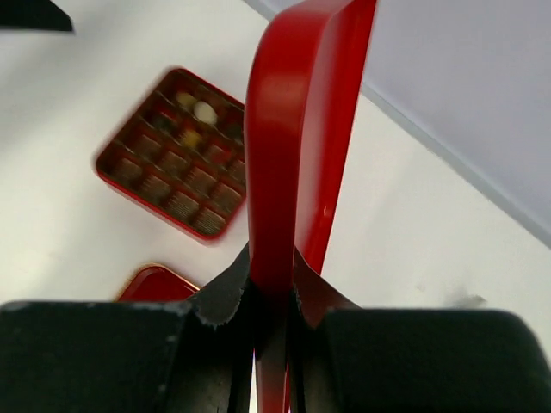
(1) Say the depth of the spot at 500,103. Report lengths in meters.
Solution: 0.450 meters
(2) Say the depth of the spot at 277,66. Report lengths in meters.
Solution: 0.069 meters
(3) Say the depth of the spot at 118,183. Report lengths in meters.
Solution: 0.405 meters
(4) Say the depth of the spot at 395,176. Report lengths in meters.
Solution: 0.527 meters
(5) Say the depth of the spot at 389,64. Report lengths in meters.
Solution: 0.515 meters
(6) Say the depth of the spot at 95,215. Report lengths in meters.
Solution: 0.448 meters
